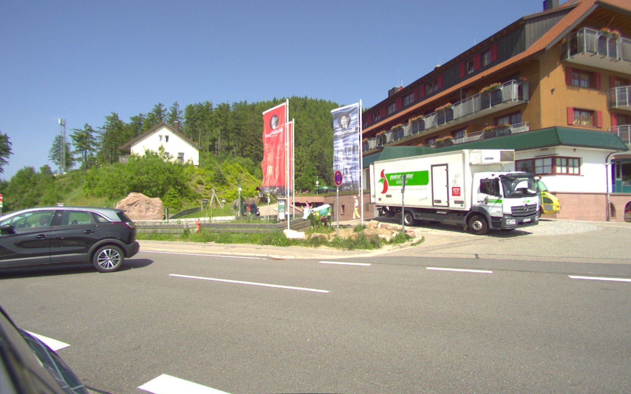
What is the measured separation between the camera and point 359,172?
1499cm

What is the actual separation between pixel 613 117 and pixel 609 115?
1.40ft

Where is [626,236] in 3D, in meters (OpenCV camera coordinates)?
(12.17, 1.51, 12.64)

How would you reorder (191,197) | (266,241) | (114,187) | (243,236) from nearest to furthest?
(266,241) < (243,236) < (114,187) < (191,197)

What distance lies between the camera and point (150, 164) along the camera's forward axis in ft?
108

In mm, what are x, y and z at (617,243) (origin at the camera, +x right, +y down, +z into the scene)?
(10553, 1589, 11268)

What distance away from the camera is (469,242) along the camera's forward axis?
491 inches

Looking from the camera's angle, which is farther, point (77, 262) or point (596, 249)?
point (596, 249)

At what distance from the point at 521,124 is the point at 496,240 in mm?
15982

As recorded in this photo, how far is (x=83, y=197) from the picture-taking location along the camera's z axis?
121ft

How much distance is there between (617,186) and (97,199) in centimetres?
4881

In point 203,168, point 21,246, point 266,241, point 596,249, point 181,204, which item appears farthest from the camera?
point 203,168

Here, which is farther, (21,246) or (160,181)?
(160,181)

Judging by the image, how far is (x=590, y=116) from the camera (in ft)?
82.5

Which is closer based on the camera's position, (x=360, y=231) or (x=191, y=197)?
(x=360, y=231)

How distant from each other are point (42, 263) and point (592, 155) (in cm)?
3021

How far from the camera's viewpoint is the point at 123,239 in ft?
26.6

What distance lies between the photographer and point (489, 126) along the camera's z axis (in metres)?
25.7

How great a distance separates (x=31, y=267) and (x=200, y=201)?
33.4m

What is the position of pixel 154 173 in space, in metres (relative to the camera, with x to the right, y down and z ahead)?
(-15.63, -2.21, 32.80)

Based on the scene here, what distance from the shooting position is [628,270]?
7.43m

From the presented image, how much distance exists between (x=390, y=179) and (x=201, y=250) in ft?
36.2

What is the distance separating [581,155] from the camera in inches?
883
